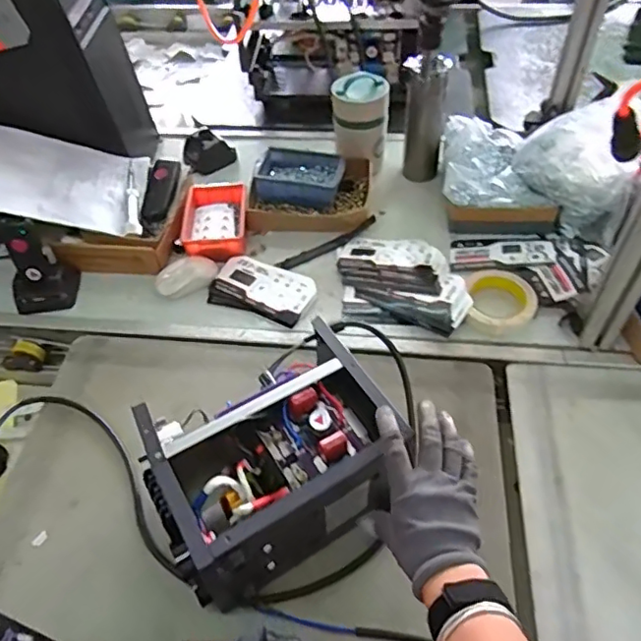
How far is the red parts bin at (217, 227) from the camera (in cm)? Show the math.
Endpoints: (214, 183), (214, 260)
True size ~ 12.9 cm
Size in the image = 260 - 183 = 77 px
Focal length ~ 560 px
Depth = focal length * true size / size in the image = 560 * 12.9 / 77 = 93.8 cm
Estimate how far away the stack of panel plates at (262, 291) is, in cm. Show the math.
Endpoints: (216, 275), (311, 304)
True size ~ 15.4 cm
Size in the image = sqrt((311 - 216)**2 + (304 - 275)**2) = 99 px
Depth = focal length * true size / size in the image = 560 * 15.4 / 99 = 87.1 cm
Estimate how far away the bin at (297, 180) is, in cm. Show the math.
Endpoints: (255, 173), (340, 184)
True size ~ 15.1 cm
Size in the image = sqrt((340 - 255)**2 + (184 - 173)**2) = 86 px
Depth = focal length * true size / size in the image = 560 * 15.1 / 86 = 98.3 cm
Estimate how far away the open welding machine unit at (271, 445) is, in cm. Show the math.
Endpoints: (161, 519), (411, 396)
True size ~ 29.6 cm
Size in the image = sqrt((411 - 161)**2 + (519 - 396)**2) = 279 px
Depth = focal length * true size / size in the image = 560 * 29.6 / 279 = 59.4 cm
